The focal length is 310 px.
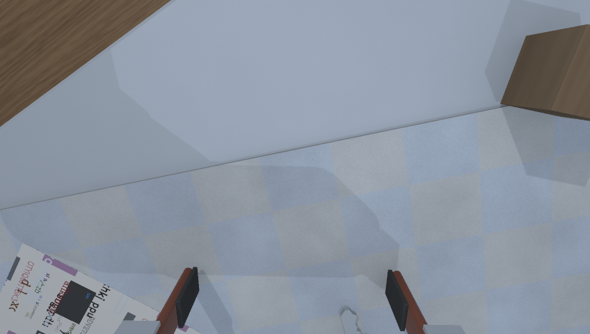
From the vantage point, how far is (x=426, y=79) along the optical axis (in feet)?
0.453

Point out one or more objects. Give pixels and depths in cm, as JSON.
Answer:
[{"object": "cube", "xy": [553, 74], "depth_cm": 11.3}]

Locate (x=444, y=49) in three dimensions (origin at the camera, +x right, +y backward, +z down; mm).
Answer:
(66, -135, -51)

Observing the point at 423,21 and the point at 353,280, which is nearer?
the point at 423,21

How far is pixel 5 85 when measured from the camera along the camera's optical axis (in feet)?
3.479

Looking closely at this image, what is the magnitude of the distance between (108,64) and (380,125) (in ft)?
0.415

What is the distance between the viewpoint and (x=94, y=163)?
150 millimetres

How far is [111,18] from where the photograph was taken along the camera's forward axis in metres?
0.999

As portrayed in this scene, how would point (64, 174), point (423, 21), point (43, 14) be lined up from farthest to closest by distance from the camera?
point (43, 14) → point (64, 174) → point (423, 21)

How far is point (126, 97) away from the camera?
141 mm

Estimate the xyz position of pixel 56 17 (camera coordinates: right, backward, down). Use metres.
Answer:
(-0.774, -1.000, -0.485)

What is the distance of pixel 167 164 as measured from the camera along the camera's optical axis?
150 mm

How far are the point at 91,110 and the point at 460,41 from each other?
16.9 cm

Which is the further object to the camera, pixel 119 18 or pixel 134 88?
pixel 119 18

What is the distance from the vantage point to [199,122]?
0.144 meters

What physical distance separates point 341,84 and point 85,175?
0.432ft

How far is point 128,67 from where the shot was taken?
0.452ft

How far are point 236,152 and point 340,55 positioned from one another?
65 millimetres
